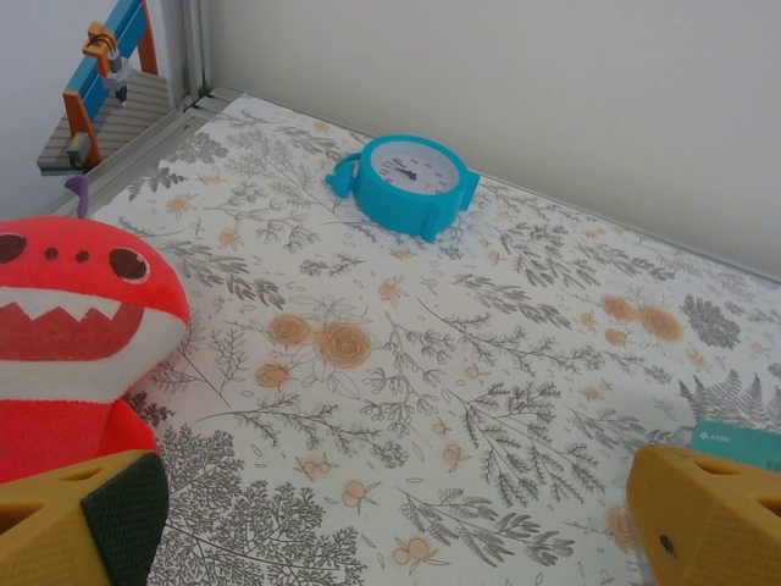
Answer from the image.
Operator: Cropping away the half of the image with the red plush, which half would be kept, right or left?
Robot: right
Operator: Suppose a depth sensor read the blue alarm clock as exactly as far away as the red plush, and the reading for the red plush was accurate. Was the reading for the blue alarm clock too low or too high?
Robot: too low
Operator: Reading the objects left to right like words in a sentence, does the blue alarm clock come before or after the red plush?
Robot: after
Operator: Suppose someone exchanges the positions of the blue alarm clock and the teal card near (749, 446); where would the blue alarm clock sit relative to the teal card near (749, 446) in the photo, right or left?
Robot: right
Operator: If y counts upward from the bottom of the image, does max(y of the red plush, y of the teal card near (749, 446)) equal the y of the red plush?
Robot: yes
